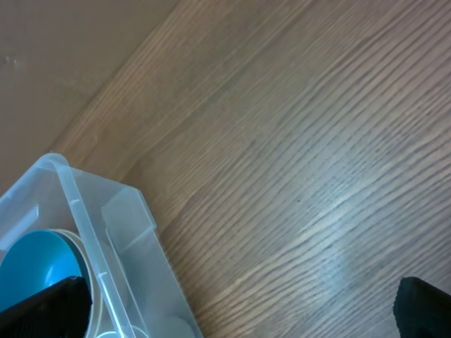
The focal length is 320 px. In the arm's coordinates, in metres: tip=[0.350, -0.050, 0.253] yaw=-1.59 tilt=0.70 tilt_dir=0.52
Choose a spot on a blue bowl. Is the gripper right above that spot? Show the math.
Blue bowl: at (43, 259)
Where the gripper would land: (340, 248)
Offset right in the picture ≈ -0.381 m
Offset up in the picture ≈ -0.024 m
Picture right, in the arm's axes = (cos(yaw), sin(yaw)) = (cos(-1.59), sin(-1.59)) = (-0.019, -1.000)
Picture up, in the arm's axes = (-sin(yaw), cos(yaw)) = (1.000, -0.019)
Move = offset right × picture right + offset up × picture up = -0.381 × (-0.019, -1.000) + (-0.024) × (1.000, -0.019) = (-0.017, 0.381) m
New position = tip + move = (0.350, -0.050) + (-0.017, 0.381) = (0.333, 0.331) m
Distance to move = √((-0.017)² + 0.381²) = 0.381 m
Lined up (within 0.02 m)? 0.381 ≥ 0.02, so no
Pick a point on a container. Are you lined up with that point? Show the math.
Container: at (72, 208)
Where the gripper would land: (340, 248)
Offset right in the picture ≈ -0.239 m
Offset up in the picture ≈ 0.038 m
Picture right, in the arm's axes = (cos(yaw), sin(yaw)) = (cos(-1.59), sin(-1.59)) = (-0.019, -1.000)
Picture up, in the arm's axes = (-sin(yaw), cos(yaw)) = (1.000, -0.019)
Move = offset right × picture right + offset up × picture up = -0.239 × (-0.019, -1.000) + 0.038 × (1.000, -0.019) = (0.043, 0.238) m
New position = tip + move = (0.350, -0.050) + (0.043, 0.238) = (0.393, 0.188) m
Distance to move = √(0.043² + 0.238²) = 0.242 m
Lined up (within 0.02 m)? 0.242 ≥ 0.02, so no
